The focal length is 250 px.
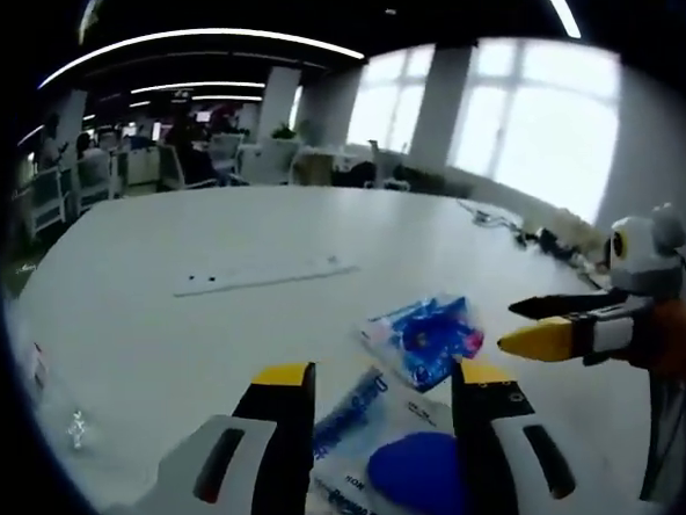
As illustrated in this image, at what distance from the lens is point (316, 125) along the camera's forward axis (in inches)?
190.08

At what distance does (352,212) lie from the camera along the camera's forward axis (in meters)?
0.669

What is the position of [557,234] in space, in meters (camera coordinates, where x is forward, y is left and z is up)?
(0.942, -1.143, 0.127)

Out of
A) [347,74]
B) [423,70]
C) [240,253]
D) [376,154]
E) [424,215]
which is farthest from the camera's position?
[347,74]

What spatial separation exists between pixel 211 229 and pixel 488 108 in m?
2.691

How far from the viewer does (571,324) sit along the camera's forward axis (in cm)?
8.5

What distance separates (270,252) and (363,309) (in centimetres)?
19.1

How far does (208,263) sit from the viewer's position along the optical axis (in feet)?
1.122

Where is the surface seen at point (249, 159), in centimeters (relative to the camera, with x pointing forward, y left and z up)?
(237.3, 103.2, 104.1)

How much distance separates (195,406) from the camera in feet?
0.493

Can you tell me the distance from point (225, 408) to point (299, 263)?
256 millimetres

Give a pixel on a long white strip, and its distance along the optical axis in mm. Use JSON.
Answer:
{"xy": [264, 277], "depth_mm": 336}

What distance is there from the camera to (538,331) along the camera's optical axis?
0.335 feet

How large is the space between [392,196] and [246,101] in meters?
5.403

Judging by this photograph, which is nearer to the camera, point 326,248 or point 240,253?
point 240,253

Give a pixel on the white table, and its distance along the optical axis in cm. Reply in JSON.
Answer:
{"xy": [212, 345], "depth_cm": 21.5}

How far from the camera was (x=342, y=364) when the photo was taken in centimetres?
22.4

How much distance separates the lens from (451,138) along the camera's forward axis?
233.0 cm

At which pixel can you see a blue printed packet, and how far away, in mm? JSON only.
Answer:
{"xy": [428, 334], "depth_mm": 250}

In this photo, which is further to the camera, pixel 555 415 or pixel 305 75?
pixel 305 75
